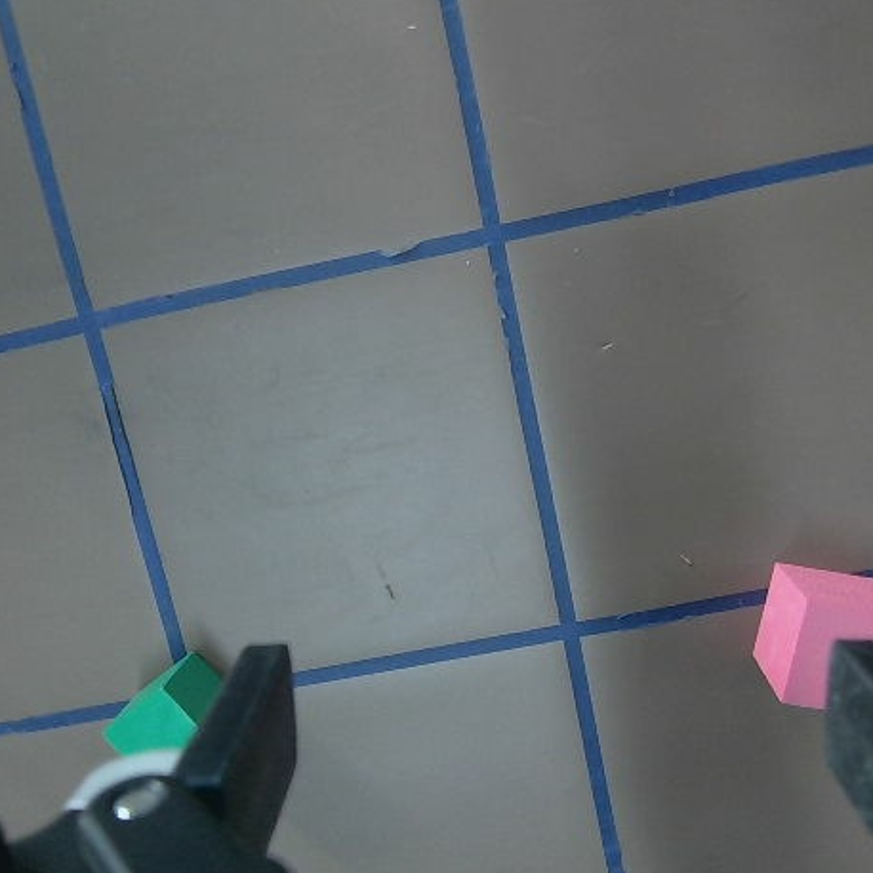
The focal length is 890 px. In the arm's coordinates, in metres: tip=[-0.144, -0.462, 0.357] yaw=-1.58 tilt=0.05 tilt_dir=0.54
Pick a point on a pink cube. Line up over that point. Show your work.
Pink cube: at (816, 607)
Spot straight below the gripper: (546, 406)
Offset right in the picture ≈ 0.138 m
Offset up in the picture ≈ -0.098 m
Picture right, in the arm's axes = (cos(yaw), sin(yaw)) = (cos(-1.58), sin(-1.58)) = (-0.009, -1.000)
Picture up, in the arm's axes = (-sin(yaw), cos(yaw)) = (1.000, -0.009)
Move = offset right × picture right + offset up × picture up = 0.138 × (-0.009, -1.000) + (-0.098) × (1.000, -0.009) = (-0.099, -0.137) m
Goal = tip + move = (-0.144, -0.462) + (-0.099, -0.137) = (-0.243, -0.599) m
Distance to move = √((-0.099)² + (-0.137)²) = 0.169 m
Lined up before moving (within 0.02 m)? 0.169 ≥ 0.02, so no
